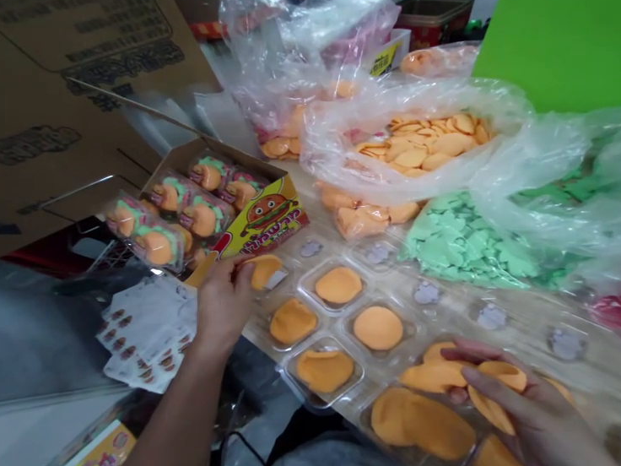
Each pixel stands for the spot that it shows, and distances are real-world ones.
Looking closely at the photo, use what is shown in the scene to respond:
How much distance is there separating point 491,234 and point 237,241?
33.7 centimetres

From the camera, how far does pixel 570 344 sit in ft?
0.92

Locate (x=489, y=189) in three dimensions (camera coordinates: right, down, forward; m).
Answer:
(0.218, -0.070, 0.304)

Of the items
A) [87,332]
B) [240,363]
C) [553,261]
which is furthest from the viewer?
[240,363]

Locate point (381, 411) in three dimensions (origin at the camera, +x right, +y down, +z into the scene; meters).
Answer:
(0.075, 0.248, 0.268)

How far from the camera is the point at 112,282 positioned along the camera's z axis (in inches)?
41.42

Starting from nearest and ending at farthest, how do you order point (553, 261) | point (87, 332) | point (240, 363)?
point (553, 261)
point (87, 332)
point (240, 363)

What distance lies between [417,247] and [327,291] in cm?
15.4

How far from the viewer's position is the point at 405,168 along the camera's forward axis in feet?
1.43

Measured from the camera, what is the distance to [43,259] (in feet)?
3.81

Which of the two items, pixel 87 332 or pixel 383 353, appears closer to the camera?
pixel 383 353

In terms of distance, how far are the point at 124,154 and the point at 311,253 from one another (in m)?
0.40

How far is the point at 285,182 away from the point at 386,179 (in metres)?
0.13

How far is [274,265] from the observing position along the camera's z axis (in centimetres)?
36.1

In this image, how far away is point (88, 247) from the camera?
4.459 feet

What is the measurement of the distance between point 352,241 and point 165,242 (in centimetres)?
24.3

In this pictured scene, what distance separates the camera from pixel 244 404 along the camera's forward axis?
872 millimetres

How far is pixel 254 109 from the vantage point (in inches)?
20.56

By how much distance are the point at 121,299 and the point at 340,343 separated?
2.477ft

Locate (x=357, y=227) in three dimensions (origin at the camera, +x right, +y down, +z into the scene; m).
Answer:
(0.072, -0.010, 0.392)

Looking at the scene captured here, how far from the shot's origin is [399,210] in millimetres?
411
